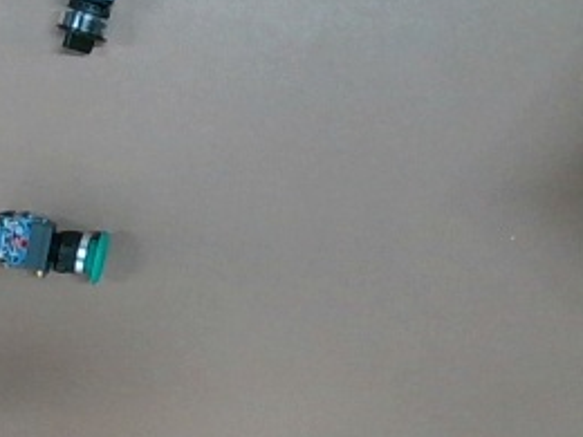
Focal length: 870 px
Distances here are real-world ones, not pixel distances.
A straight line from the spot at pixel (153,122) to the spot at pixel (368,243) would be 175 mm long.
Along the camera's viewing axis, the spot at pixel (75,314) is 610 mm out.
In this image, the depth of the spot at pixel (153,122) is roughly 598 mm.
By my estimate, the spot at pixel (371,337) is 649 mm from the camera.
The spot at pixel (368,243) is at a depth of 637 mm.
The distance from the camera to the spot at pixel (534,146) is 646 mm.
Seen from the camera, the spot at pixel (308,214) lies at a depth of 626 mm.
